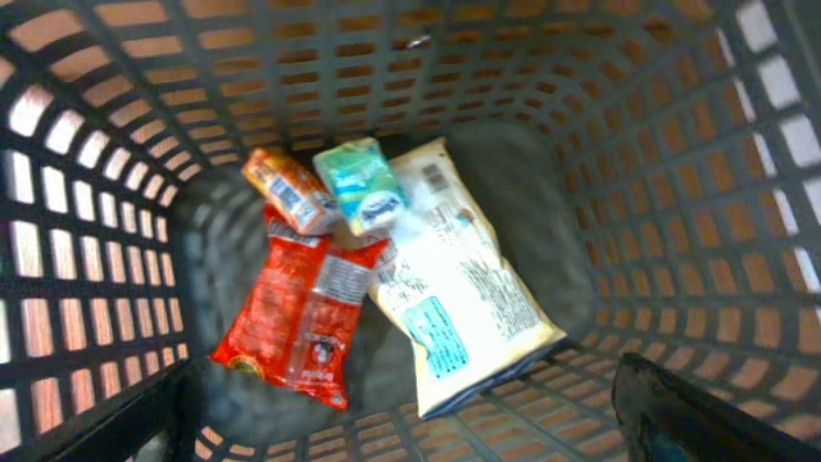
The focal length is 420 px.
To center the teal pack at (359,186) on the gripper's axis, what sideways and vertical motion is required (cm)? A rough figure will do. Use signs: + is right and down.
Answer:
-4, 4
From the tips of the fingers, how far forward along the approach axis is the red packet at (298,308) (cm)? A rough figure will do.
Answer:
18
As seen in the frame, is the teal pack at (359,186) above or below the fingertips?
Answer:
above
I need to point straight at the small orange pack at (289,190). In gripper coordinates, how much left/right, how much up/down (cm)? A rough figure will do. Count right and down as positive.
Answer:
-9, 4
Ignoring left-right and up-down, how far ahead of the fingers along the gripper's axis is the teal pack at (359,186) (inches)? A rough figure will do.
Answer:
9
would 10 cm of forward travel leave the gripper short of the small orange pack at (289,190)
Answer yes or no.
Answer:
yes
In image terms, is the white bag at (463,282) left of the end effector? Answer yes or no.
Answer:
no
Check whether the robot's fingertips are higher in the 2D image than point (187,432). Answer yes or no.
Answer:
yes
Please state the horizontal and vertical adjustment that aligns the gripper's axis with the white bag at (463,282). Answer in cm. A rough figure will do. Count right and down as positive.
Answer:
4, 11
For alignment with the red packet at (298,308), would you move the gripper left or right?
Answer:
left
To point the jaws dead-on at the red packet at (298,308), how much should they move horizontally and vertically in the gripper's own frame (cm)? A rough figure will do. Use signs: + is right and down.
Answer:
-8, 12
